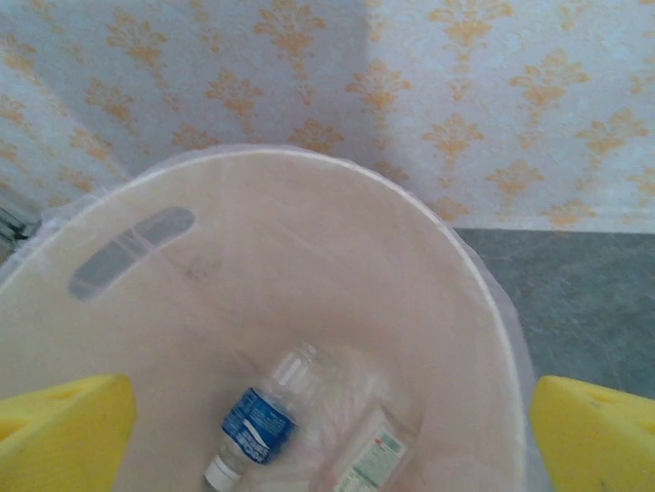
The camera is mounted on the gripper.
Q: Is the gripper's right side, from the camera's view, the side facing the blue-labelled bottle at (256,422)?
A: no
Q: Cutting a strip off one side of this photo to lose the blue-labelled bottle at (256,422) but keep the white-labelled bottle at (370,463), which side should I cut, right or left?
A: left
